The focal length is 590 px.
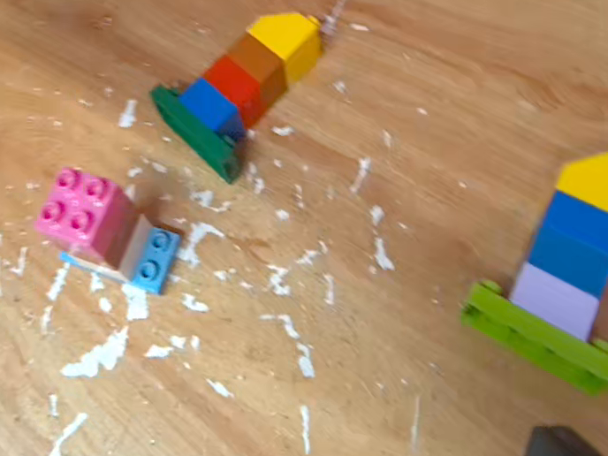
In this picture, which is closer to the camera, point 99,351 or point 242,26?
point 99,351

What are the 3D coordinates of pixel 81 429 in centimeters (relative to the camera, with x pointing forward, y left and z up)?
(30.8, 11.3, -9.2)

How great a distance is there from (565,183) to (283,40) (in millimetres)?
163

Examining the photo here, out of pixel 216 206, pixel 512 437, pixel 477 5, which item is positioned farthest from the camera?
pixel 477 5

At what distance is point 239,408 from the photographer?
1.006 feet

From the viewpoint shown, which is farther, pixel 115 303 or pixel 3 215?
pixel 3 215

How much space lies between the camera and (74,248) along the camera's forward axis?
27.9 cm

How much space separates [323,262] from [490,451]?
0.109 m

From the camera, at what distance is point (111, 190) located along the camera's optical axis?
0.273m

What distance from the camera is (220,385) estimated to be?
310 mm

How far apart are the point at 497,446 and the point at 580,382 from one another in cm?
4.5

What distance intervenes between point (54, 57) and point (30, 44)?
2.4 cm

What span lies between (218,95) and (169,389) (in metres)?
0.147

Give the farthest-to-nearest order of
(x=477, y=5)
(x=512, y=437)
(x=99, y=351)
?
1. (x=477, y=5)
2. (x=99, y=351)
3. (x=512, y=437)

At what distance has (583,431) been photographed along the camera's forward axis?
0.295m

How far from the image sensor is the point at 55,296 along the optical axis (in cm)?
33.1

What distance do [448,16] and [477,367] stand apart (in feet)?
0.640

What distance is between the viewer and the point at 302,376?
31.0cm

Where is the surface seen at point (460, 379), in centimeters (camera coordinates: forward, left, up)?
(30.5, -7.1, -6.3)

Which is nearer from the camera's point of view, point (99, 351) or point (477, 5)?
point (99, 351)

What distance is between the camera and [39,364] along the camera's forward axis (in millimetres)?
319

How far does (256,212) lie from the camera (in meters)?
0.338

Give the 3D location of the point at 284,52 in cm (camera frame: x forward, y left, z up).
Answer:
(33.6, 1.3, 9.6)
